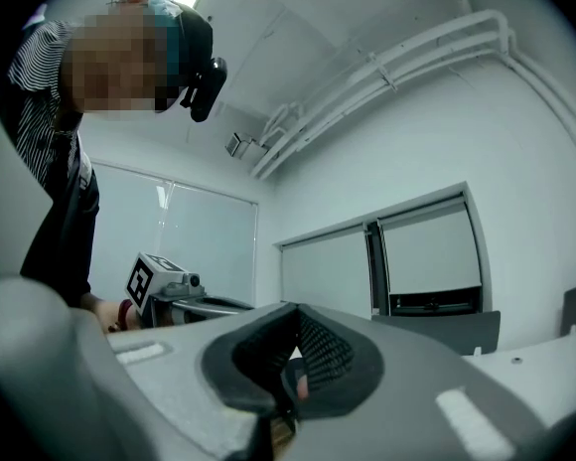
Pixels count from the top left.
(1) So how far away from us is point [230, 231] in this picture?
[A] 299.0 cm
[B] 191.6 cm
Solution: [B]
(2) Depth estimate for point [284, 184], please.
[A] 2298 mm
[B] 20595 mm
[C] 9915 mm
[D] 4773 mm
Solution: [A]
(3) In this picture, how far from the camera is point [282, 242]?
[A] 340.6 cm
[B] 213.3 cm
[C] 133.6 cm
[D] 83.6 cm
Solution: [B]
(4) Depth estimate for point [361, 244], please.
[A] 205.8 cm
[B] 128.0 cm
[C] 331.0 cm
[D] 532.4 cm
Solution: [B]
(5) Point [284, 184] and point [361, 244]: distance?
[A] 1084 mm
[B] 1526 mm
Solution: [B]
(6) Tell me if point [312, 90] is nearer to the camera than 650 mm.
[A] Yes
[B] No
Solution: [B]
